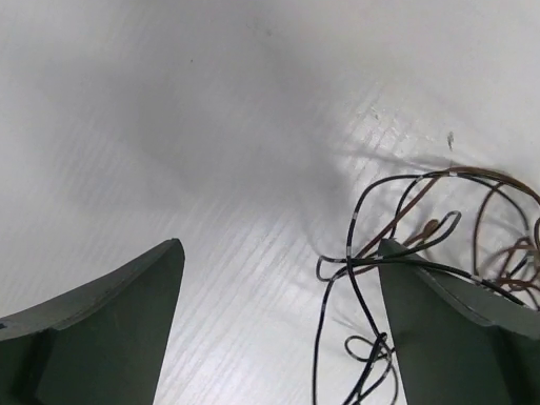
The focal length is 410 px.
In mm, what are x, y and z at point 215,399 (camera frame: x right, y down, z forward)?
(-27, 96, 203)

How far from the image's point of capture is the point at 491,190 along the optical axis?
6.70 inches

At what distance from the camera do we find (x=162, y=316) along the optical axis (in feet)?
0.42

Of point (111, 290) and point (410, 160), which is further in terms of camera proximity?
point (410, 160)

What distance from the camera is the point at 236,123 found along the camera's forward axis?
0.16 m

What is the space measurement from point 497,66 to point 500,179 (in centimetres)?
4.5

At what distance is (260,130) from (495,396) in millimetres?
116

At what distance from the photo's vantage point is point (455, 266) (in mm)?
182

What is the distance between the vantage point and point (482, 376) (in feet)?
0.23

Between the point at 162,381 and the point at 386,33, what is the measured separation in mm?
181

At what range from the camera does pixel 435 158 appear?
16.4 cm

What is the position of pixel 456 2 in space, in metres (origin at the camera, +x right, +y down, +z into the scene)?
(0.067, -0.072, 0.145)

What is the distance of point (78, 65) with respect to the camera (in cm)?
14.8

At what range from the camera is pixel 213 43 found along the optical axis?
14.7 cm

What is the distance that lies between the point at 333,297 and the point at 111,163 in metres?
0.11

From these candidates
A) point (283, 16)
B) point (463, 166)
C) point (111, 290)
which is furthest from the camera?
point (463, 166)

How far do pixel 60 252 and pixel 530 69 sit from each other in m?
0.20

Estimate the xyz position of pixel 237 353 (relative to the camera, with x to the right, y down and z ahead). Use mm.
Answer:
(-15, 71, 193)

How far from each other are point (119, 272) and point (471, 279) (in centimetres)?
15.2

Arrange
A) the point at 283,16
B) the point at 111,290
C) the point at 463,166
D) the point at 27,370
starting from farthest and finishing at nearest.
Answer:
1. the point at 463,166
2. the point at 283,16
3. the point at 111,290
4. the point at 27,370

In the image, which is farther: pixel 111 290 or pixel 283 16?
pixel 283 16

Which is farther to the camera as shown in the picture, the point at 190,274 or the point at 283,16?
the point at 190,274

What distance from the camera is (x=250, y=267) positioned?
0.584 feet
